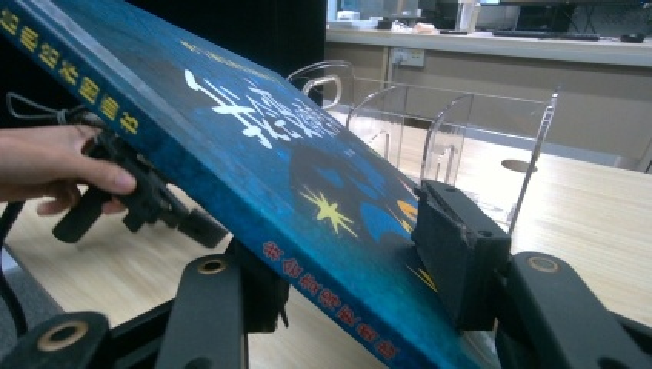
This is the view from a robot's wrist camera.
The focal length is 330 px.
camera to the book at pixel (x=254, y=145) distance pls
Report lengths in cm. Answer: That's 9.2 centimeters.
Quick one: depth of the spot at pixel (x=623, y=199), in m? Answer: The depth is 0.423 meters.
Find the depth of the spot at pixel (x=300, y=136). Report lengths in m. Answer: I'd estimate 0.161 meters.
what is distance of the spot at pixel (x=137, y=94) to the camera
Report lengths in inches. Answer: Estimated at 2.7 inches.
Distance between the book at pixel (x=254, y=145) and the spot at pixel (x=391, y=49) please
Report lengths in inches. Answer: I'd say 68.3 inches.
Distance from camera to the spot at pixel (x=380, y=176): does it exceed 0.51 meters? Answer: no
